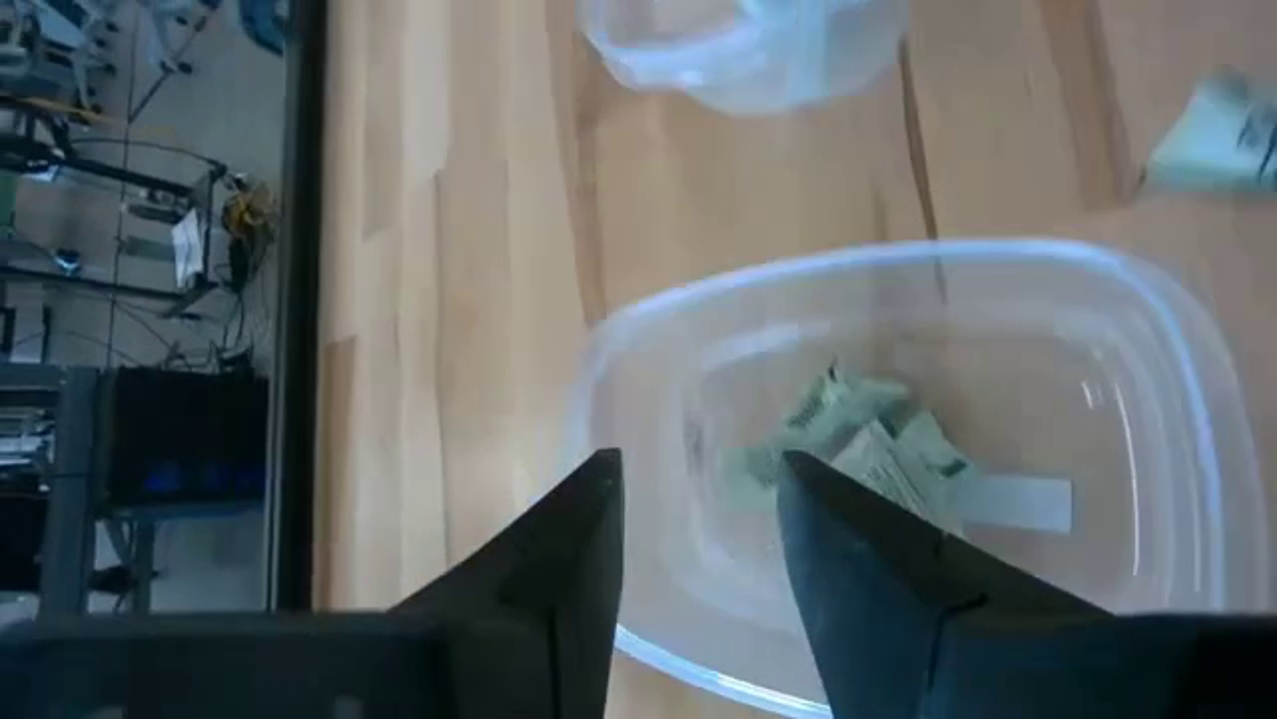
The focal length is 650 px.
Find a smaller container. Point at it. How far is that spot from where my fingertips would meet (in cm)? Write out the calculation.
Where the fingertips would meet: pixel (704, 478), depth ~ 11.0 cm
Smaller container: pixel (761, 56), depth ~ 15.4 cm
Ahead = object depth - fingertip depth = 15.4 - 11.0 = 4.4 cm
Right of the fingertips ~ 1.8 cm
Down from the fingertips ~ -9.3 cm
Total distance = sqrt(ahead**2 + right**2 + down**2) = sqrt(4.4**2 + 1.8**2 + (-9.3)**2) = 10.4 cm
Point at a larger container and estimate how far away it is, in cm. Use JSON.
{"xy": [1058, 350], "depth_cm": 15.0}
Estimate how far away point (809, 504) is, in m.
0.089
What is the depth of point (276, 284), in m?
0.400
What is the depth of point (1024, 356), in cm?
15.5
